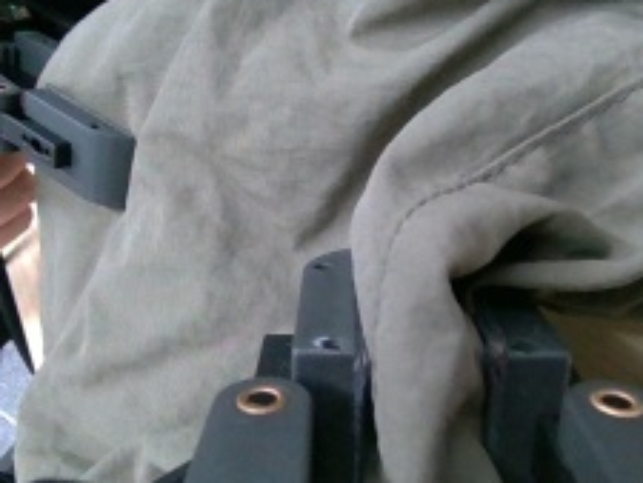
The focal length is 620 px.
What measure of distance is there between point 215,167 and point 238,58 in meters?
0.03

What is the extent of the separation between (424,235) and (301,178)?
56mm

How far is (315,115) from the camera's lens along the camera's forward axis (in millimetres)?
120

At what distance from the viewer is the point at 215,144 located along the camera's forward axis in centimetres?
14.3

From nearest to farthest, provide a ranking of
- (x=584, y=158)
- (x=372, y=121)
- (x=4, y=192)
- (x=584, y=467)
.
(x=584, y=467)
(x=584, y=158)
(x=372, y=121)
(x=4, y=192)

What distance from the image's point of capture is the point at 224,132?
140 millimetres

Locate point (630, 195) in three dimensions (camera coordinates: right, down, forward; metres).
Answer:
(0.040, -0.006, 0.079)

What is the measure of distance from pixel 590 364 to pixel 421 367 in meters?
0.07

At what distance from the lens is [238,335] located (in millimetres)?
134

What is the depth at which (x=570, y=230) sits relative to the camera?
0.261 feet

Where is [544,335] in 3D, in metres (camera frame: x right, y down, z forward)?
(0.027, 0.011, 0.074)

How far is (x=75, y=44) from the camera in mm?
205

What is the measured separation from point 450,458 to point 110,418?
0.11m

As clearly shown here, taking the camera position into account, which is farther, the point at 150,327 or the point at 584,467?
the point at 150,327

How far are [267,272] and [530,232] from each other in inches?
2.62

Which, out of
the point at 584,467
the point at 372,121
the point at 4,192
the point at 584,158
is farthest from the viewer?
the point at 4,192

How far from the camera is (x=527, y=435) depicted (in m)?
0.07

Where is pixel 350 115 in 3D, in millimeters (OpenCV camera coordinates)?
(5, -23, 114)

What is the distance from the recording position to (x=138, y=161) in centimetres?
16.9

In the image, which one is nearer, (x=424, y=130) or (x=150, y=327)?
(x=424, y=130)

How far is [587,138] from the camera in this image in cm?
8.1

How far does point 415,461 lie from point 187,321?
0.250 ft
